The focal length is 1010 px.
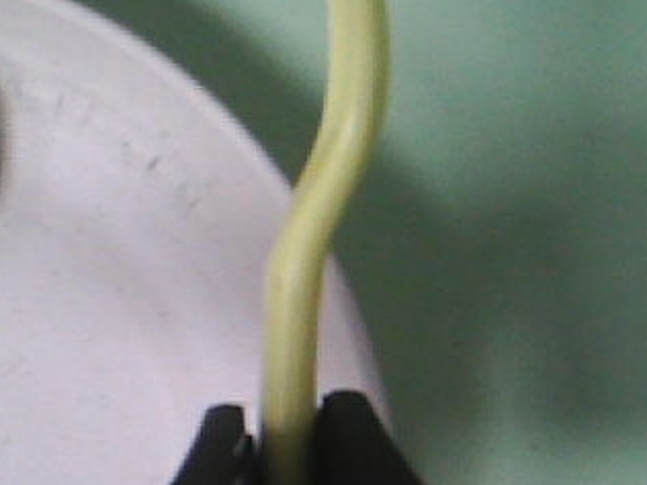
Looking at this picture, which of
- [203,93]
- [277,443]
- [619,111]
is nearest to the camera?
[277,443]

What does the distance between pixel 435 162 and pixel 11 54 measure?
0.262 feet

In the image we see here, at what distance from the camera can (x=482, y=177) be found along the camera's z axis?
0.186m

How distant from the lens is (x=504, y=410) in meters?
0.188

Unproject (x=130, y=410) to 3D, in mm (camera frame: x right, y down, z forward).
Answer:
(-37, 32, 192)

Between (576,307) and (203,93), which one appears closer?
(203,93)

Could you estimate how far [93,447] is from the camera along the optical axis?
0.636 feet

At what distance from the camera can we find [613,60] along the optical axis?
0.183 m

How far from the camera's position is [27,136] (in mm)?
186

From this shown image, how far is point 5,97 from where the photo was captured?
0.183 m

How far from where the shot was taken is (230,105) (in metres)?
0.190

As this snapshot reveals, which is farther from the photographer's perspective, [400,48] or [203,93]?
[400,48]

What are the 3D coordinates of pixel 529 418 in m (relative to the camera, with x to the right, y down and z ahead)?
(0.037, 0.032, 0.188)

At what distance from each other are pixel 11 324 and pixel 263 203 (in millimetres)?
63

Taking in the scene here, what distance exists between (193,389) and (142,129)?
5.0 centimetres

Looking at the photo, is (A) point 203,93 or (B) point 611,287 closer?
(A) point 203,93

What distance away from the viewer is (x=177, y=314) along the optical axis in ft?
0.618

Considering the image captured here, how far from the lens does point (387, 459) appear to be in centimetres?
9.7

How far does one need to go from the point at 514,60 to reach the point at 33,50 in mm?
87

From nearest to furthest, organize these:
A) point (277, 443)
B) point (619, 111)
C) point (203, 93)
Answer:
1. point (277, 443)
2. point (203, 93)
3. point (619, 111)

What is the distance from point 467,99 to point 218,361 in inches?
2.63

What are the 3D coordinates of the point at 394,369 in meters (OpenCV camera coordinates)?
(0.013, 0.024, 0.190)

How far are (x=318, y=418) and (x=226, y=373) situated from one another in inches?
3.17
